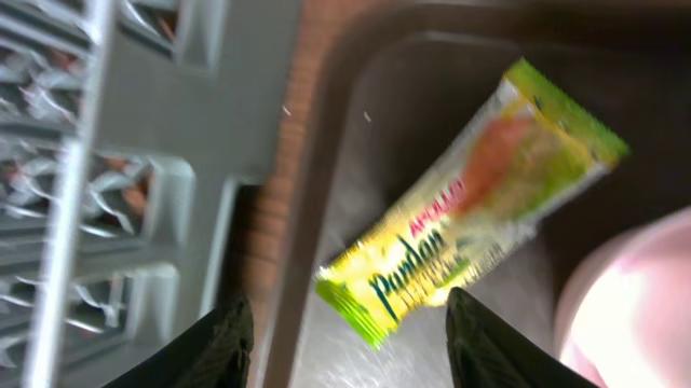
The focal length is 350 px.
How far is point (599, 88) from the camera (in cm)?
14.7
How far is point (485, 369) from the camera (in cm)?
6.0
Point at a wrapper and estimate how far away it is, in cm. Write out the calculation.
Position in the image: (464, 231)
Edges: (352, 326), (576, 103)
Size in the image = sqrt((576 - 352)^2 + (326 - 103)^2) = 316 px
Physical size ≈ 13.5 cm
Depth = focal length * physical size / size in the image = 350 * 13.5 / 316 = 15.0 cm
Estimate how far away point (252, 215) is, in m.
0.19
